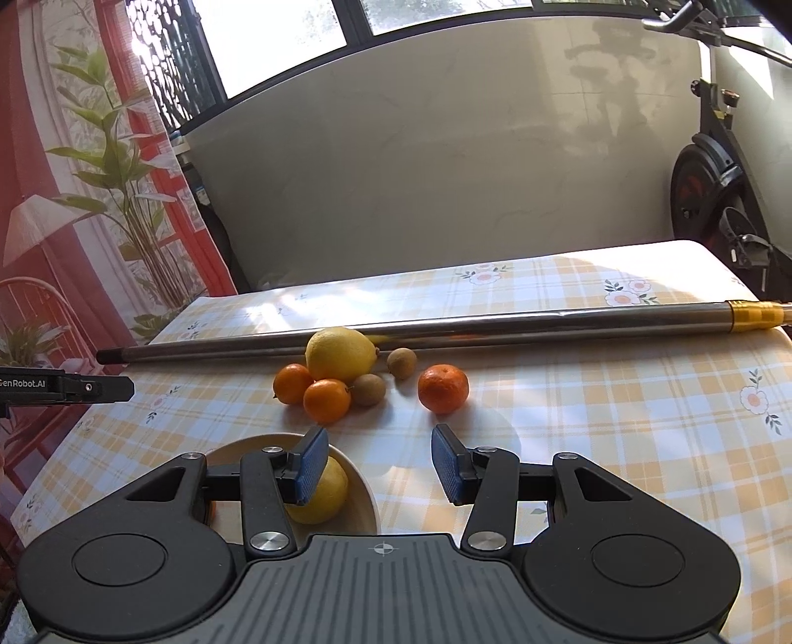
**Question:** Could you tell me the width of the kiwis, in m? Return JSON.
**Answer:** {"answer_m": 0.029}

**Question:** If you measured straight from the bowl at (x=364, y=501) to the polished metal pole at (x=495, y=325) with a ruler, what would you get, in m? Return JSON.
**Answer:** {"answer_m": 0.187}

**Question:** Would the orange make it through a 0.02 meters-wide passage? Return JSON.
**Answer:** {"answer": false}

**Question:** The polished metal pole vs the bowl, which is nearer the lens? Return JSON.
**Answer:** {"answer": "bowl"}

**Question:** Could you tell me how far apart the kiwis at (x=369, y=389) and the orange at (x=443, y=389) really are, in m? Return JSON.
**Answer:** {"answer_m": 0.067}

